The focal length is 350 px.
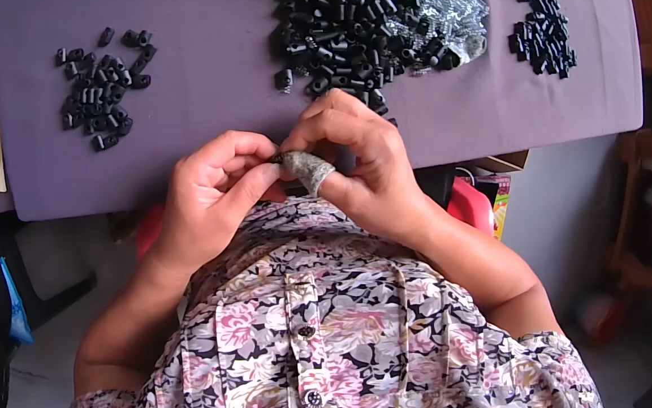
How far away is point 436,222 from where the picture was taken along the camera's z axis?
0.28 m

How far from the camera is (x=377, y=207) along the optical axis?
0.25m

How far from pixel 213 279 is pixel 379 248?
6.73 inches

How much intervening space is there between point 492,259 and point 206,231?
10.44 inches

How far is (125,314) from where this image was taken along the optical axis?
0.27 meters

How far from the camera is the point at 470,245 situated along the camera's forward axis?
299 millimetres

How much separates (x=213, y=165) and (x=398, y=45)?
7.48 inches

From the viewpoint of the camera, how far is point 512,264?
0.33m

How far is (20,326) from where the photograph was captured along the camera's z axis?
513 millimetres

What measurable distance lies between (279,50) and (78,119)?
0.20 meters

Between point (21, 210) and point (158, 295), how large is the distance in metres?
0.20

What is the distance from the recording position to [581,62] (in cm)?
33.7

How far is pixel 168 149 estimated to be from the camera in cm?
28.9

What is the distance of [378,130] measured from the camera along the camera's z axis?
231mm

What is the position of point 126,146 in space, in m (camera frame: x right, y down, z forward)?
(-0.184, -0.050, 0.280)

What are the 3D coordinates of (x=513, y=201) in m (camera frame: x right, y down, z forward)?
(0.693, 0.005, 1.143)

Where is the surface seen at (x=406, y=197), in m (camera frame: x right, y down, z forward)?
(0.060, -0.004, 0.254)
